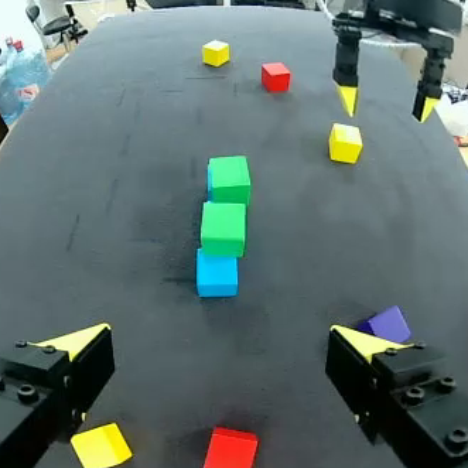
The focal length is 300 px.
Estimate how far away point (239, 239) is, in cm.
20.0
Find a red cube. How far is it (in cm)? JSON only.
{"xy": [231, 448], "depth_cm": 15.2}
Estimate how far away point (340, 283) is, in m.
0.241
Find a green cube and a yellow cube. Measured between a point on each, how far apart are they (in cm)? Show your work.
Green cube: pixel (222, 218), depth ≈ 20.9 cm
Yellow cube: pixel (344, 140), depth ≈ 28.8 cm
Offset across the image ≈ 15.5 cm
Depth offset = 28.8 - 20.9 = 7.9 cm
Distance = √(offset across the image² + depth offset²) = √(15.5² + 7.9²) = 17.4 cm
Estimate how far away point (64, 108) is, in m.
0.387
